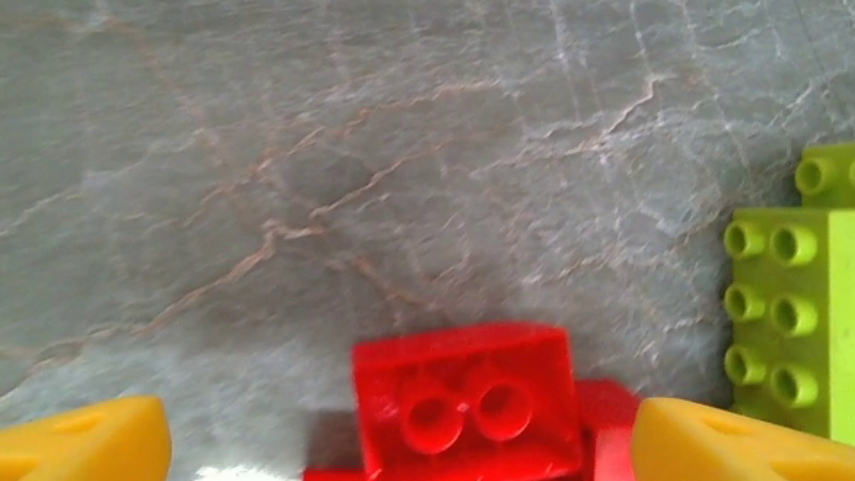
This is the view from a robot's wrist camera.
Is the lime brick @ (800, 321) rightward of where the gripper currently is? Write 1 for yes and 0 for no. 1
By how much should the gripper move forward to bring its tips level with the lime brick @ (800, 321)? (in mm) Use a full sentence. For the fingertips to be even with the lime brick @ (800, 321), the arm must advance 35mm.
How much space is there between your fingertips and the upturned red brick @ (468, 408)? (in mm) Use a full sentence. The straight-line distance between the gripper tips and the upturned red brick @ (468, 408) is 37mm.
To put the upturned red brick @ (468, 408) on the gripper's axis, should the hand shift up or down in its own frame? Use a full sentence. For pointing at the upturned red brick @ (468, 408), the required vertical shift in gripper coordinates is down.
